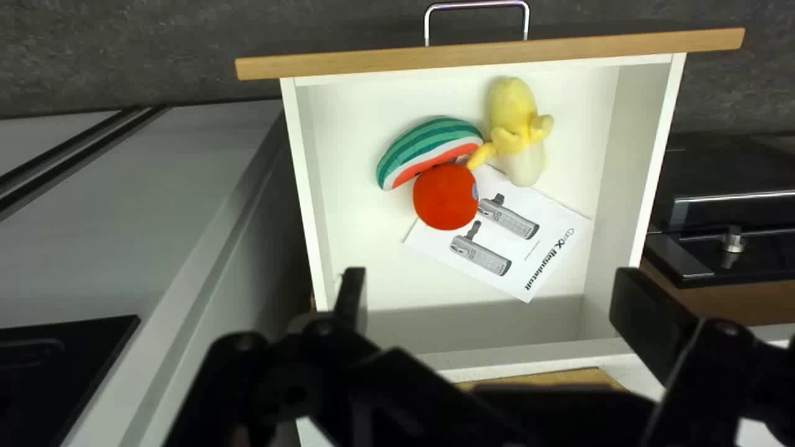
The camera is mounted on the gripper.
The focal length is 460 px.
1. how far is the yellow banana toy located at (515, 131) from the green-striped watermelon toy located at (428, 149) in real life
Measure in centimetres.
10 cm
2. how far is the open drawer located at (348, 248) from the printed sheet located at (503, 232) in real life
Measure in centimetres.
21 cm
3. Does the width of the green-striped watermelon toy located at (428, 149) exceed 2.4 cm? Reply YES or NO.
YES
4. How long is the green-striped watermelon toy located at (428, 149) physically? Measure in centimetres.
12 cm
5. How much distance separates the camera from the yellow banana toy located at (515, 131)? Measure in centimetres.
51 cm
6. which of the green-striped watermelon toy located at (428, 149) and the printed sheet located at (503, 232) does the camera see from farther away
The printed sheet
